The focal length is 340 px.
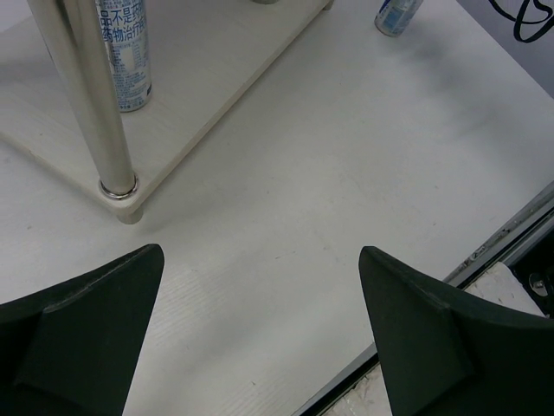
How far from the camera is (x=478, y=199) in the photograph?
0.456m

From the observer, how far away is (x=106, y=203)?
10.31 inches

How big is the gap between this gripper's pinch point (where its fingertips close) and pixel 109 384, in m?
0.074

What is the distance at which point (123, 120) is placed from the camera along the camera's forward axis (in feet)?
0.973

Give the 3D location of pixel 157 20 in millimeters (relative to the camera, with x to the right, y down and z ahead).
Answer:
(-123, -205, 356)

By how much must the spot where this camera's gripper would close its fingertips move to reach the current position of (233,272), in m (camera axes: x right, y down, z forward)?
(-0.034, 0.041, 0.184)

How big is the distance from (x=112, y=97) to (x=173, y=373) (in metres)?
0.226

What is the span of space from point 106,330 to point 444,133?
1.690 feet

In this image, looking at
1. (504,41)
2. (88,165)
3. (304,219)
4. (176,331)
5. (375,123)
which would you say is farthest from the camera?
(504,41)

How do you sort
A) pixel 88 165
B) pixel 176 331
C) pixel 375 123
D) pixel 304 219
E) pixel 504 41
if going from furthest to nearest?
1. pixel 504 41
2. pixel 375 123
3. pixel 304 219
4. pixel 176 331
5. pixel 88 165

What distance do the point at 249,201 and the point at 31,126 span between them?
0.669 ft

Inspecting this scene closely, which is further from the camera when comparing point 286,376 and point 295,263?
point 295,263

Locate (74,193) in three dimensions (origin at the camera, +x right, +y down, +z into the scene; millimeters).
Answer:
(-192, -19, 323)

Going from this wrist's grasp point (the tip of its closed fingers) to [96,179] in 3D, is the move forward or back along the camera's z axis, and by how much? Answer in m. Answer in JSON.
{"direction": "forward", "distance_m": 0.118}

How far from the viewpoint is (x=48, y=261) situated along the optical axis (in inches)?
11.64

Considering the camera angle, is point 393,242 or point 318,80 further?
point 318,80

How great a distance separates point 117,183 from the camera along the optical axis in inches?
9.82

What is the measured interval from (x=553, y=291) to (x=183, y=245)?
441 mm

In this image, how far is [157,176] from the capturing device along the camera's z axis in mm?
285

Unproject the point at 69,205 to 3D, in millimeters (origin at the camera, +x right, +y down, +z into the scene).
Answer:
(-193, -7, 319)

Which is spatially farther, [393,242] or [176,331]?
[393,242]

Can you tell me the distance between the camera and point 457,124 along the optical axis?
50.6 centimetres

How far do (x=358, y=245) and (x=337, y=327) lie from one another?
9.4cm

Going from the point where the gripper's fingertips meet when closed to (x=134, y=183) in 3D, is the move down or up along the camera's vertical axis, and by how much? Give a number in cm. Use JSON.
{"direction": "up", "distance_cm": 4.1}

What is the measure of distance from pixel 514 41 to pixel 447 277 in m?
0.545

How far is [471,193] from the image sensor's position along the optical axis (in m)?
0.457

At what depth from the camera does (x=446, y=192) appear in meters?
0.446
